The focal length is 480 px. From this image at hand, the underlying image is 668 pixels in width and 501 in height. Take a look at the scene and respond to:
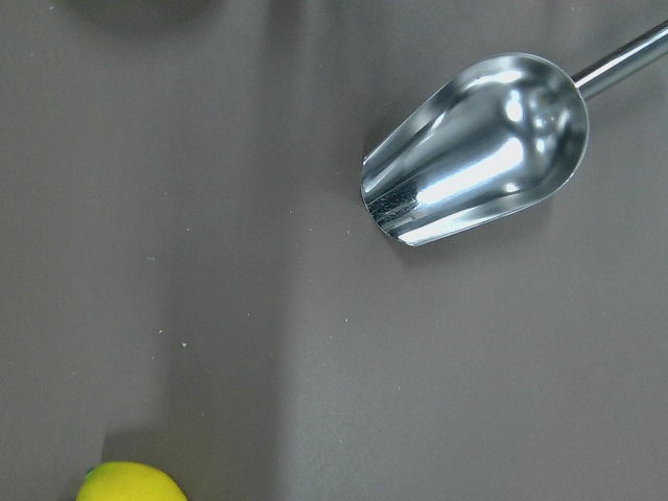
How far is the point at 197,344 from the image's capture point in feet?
1.137

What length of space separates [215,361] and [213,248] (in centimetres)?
8.1

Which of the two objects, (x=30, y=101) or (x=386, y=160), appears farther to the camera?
(x=30, y=101)

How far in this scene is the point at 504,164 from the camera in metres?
0.317

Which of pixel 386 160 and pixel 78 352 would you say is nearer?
pixel 386 160

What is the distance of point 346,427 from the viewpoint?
1.132 ft

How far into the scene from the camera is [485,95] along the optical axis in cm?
31.3

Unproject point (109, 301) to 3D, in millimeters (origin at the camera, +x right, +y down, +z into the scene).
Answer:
(-163, 38, 347)

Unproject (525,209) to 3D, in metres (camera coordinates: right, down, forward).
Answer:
(0.135, -0.028, 0.342)

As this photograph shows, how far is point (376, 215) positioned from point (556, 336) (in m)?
0.154

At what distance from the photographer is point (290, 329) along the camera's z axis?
345 mm

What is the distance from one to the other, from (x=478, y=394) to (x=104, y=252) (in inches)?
11.25

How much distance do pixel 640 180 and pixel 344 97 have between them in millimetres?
217

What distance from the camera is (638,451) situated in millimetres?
342

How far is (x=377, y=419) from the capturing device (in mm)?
345

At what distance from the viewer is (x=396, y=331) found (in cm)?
34.4

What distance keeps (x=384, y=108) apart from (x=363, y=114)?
0.015m

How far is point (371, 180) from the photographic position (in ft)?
1.088

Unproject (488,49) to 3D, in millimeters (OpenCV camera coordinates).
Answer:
(109, -141, 342)

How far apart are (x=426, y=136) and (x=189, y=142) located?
167 mm
